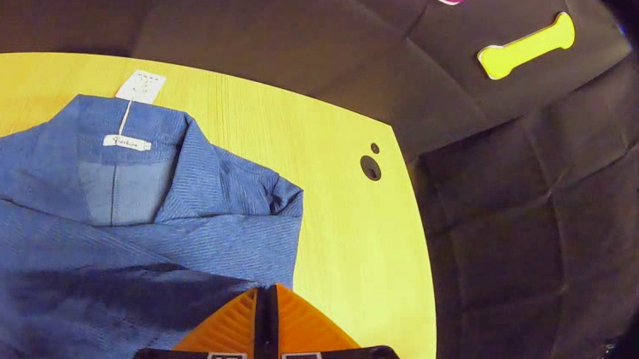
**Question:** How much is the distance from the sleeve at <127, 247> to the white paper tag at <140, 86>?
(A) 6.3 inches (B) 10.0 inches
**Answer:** B

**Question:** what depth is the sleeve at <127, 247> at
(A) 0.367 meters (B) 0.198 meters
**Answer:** B

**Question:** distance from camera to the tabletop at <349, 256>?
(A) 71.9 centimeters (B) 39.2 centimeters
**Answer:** B

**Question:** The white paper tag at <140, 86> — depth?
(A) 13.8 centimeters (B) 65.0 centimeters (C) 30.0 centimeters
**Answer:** C

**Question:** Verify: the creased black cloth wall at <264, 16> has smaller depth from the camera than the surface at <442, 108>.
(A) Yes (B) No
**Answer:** A

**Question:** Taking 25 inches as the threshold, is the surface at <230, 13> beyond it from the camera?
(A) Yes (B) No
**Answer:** B

